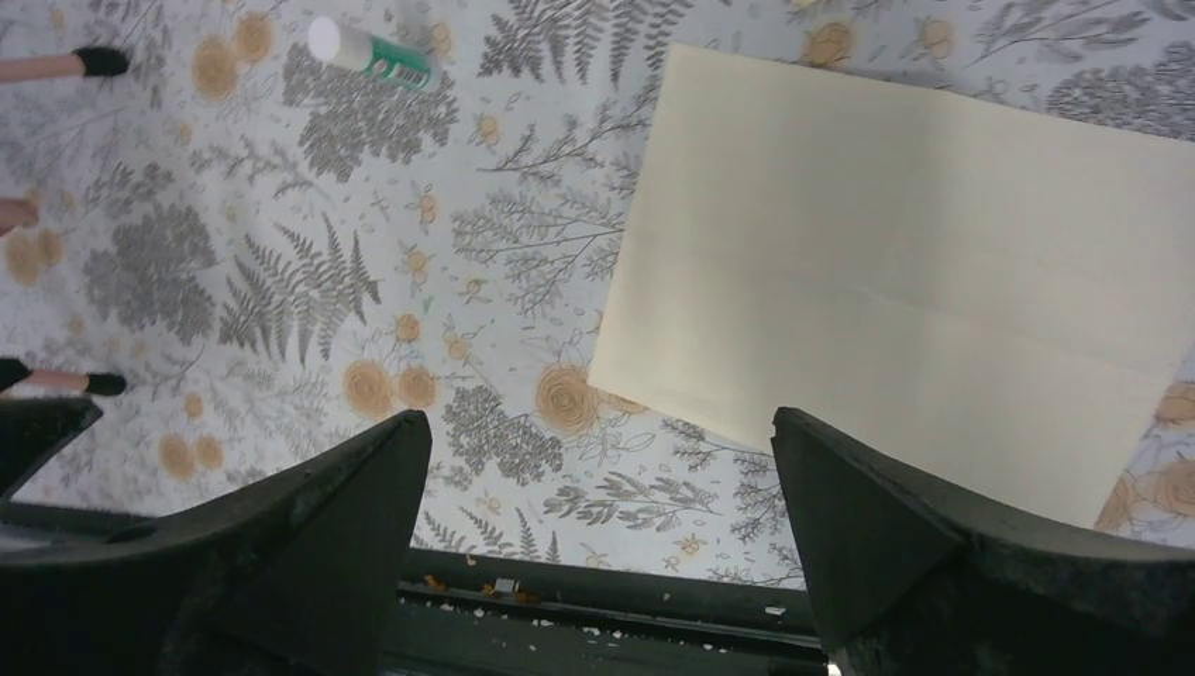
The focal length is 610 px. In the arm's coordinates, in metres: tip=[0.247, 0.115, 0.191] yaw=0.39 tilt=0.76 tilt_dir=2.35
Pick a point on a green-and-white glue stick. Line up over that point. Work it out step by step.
Green-and-white glue stick: pixel (341, 45)
Spot straight below the gripper: (726, 318)
Error right in the image ≈ -0.165 m
Error up in the image ≈ 0.132 m
Image right, in the arm's axes = (cos(yaw), sin(yaw)) = (cos(0.39), sin(0.39)) = (0.925, 0.380)
Image up, in the arm's axes = (-sin(yaw), cos(yaw)) = (-0.380, 0.925)
Move = error right × image right + error up × image up = -0.165 × (0.925, 0.380) + 0.132 × (-0.380, 0.925) = (-0.203, 0.059) m
Goal = tip + move = (0.247, 0.115) + (-0.203, 0.059) = (0.044, 0.174) m
Distance to move = √((-0.203)² + 0.059²) = 0.211 m
Already lined up (within 0.02 m)? 0.211 ≥ 0.02, so no
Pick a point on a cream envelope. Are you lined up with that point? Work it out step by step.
Cream envelope: pixel (906, 261)
Spot straight below the gripper: (726, 318)
Error right in the image ≈ 0.084 m
Error up in the image ≈ 0.031 m
Image right, in the arm's axes = (cos(yaw), sin(yaw)) = (cos(0.39), sin(0.39)) = (0.925, 0.380)
Image up, in the arm's axes = (-sin(yaw), cos(yaw)) = (-0.380, 0.925)
Move = error right × image right + error up × image up = 0.084 × (0.925, 0.380) + 0.031 × (-0.380, 0.925) = (0.066, 0.061) m
Goal = tip + move = (0.247, 0.115) + (0.066, 0.061) = (0.313, 0.176) m
Distance to move = √(0.066² + 0.061²) = 0.090 m
Lined up (within 0.02 m)? 0.090 ≥ 0.02, so no
